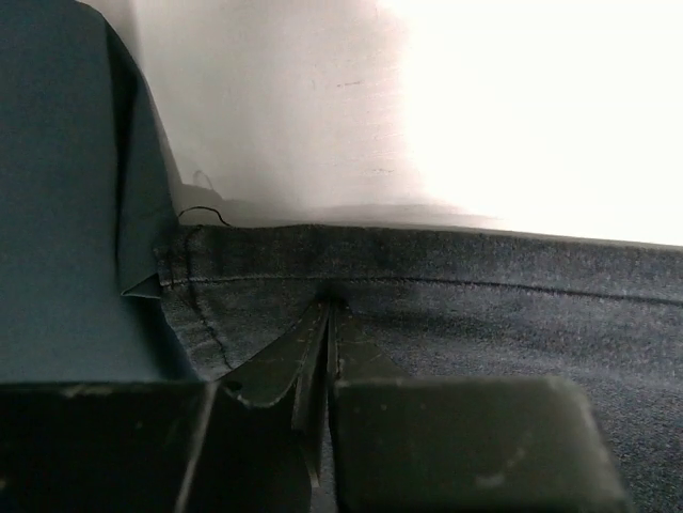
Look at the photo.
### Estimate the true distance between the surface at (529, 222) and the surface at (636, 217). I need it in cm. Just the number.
2.3

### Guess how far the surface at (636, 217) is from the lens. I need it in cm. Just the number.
9.8

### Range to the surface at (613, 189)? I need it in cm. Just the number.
9.7

